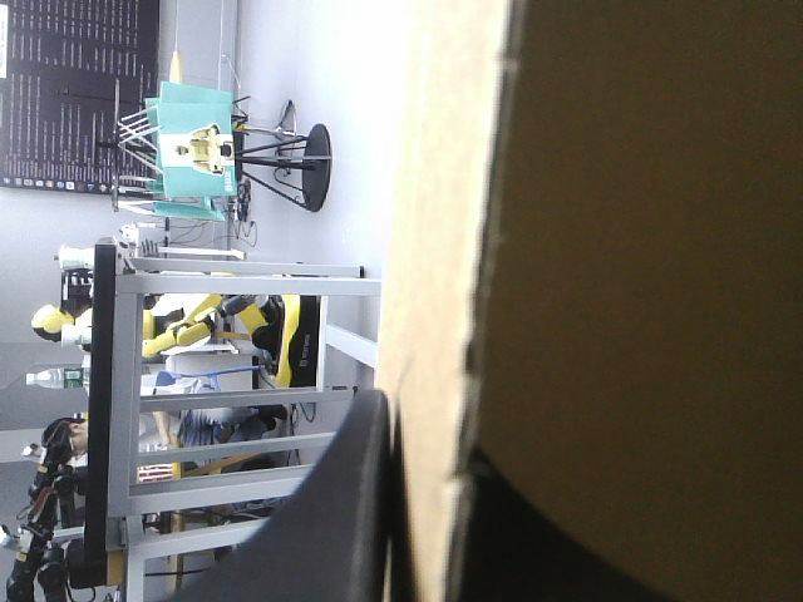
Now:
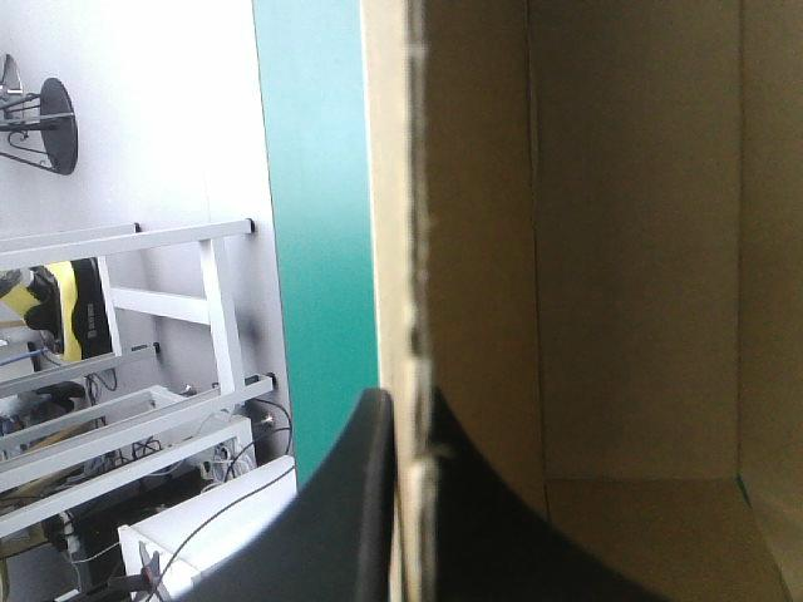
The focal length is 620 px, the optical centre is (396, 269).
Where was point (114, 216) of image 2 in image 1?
[344, 256]
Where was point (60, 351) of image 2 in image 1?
[274, 373]
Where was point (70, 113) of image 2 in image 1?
[328, 157]
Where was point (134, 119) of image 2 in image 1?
[380, 169]
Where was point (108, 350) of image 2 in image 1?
[312, 383]
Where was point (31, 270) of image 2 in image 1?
[267, 295]
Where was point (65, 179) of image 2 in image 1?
[312, 216]
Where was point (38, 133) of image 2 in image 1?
[299, 172]
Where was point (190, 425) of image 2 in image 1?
hidden
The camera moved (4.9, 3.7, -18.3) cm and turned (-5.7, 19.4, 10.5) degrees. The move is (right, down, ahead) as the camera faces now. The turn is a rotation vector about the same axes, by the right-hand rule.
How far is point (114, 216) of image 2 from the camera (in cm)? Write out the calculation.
Match in image 1: (344, 256)
Lens distortion: small
Corrected for the turn = (344, 256) rotated by (5.7, -19.4, -10.5) degrees = (110, 221)
Disparity in y = 221 - 216 = 5 px, too small to triangulate
Depth ~ 301.1 cm
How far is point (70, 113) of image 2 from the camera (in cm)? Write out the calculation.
Match in image 1: (328, 157)
Lens distortion: small
Corrected for the turn = (328, 157) rotated by (5.7, -19.4, -10.5) degrees = (65, 113)
Disparity in x = 65 - 70 = -5 px, too small to triangulate
Depth ~ 319.5 cm
